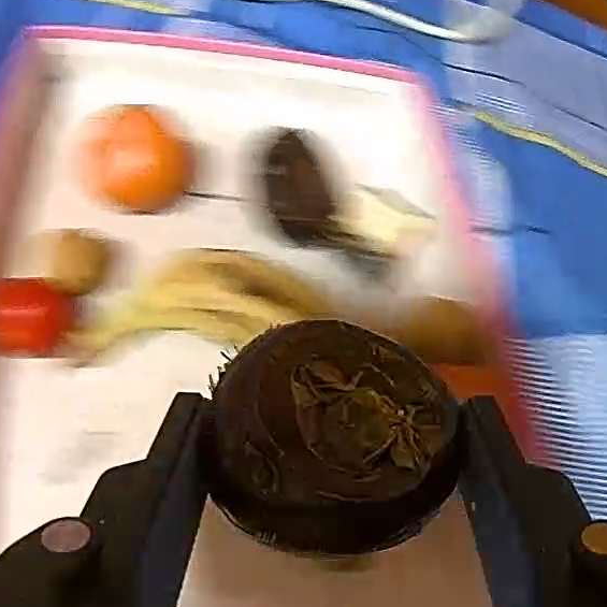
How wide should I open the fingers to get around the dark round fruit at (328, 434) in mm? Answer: Around 44 mm across.
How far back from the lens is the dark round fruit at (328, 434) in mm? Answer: I'd estimate 105 mm.
